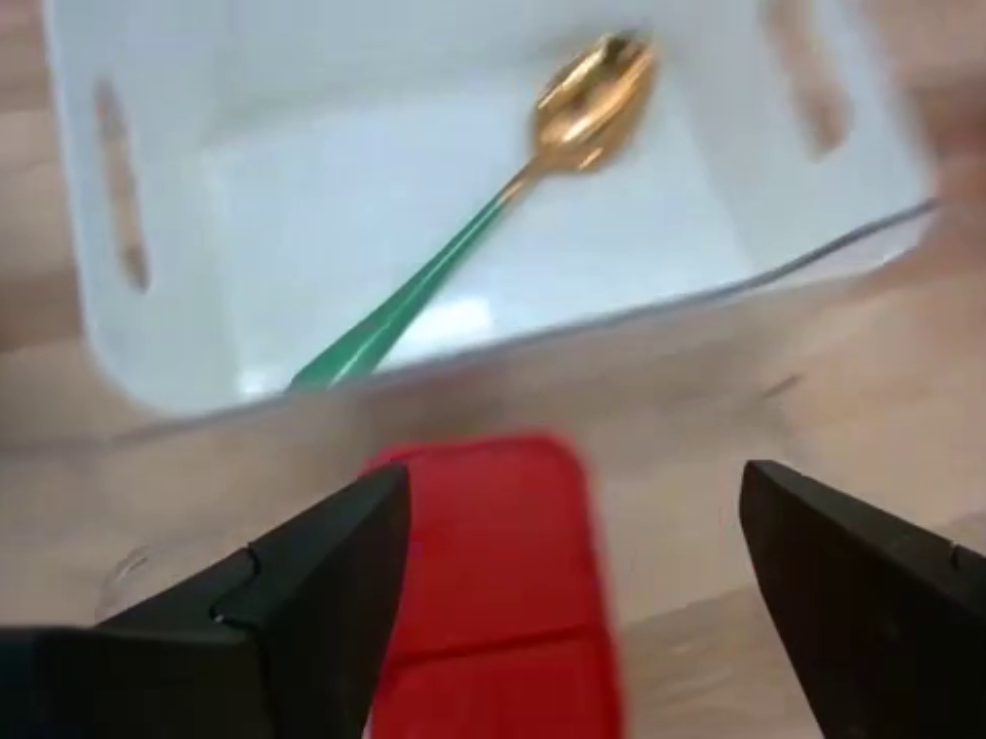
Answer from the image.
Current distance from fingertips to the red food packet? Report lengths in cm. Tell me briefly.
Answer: Something like 2.7 cm.
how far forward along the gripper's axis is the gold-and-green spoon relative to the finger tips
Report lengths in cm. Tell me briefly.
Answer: That'd be 14.3 cm.
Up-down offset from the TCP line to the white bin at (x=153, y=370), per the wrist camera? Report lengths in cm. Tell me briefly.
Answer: Nudge it 0.6 cm up.
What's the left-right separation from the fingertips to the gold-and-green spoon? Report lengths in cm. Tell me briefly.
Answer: Close to 1.8 cm left.
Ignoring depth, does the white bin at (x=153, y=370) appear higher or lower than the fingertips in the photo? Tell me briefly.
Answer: In the photo, the white bin at (x=153, y=370) appears higher than the fingertips.
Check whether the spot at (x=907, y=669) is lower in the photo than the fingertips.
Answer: Yes.
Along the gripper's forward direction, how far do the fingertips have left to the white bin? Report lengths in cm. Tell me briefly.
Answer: I'd say 4.3 cm.
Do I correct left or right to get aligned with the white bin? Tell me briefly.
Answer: I'd say left.
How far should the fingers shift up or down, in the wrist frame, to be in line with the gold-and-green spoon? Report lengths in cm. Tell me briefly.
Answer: Approximately 3.5 cm up.
